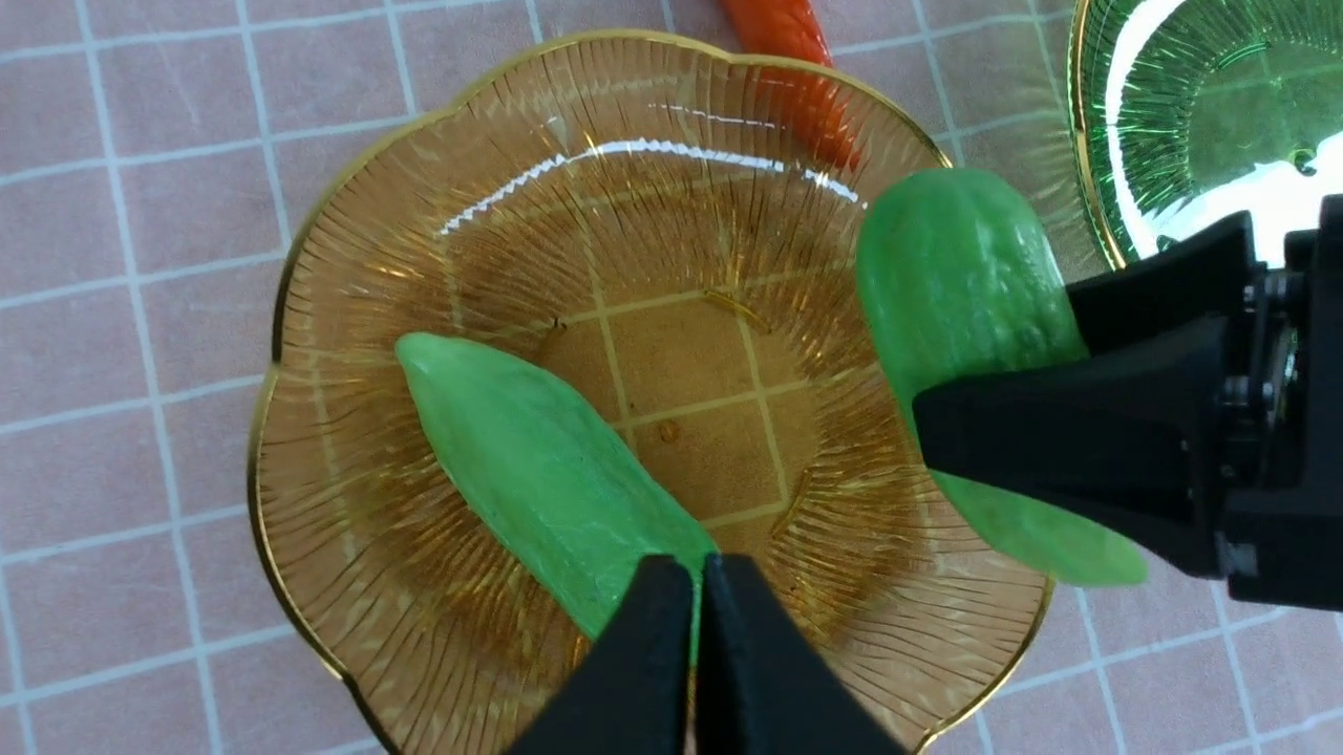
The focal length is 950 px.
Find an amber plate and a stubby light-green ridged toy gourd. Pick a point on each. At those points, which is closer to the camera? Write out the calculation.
Amber plate: pixel (599, 221), depth ≈ 31.3 cm
Stubby light-green ridged toy gourd: pixel (552, 480), depth ≈ 26.4 cm
Depths: 26.4 < 31.3
Closer: stubby light-green ridged toy gourd
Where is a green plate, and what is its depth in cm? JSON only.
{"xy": [1205, 77], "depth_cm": 37.3}
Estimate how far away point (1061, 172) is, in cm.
35.9
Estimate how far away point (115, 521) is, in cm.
28.7
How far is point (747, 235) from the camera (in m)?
0.325
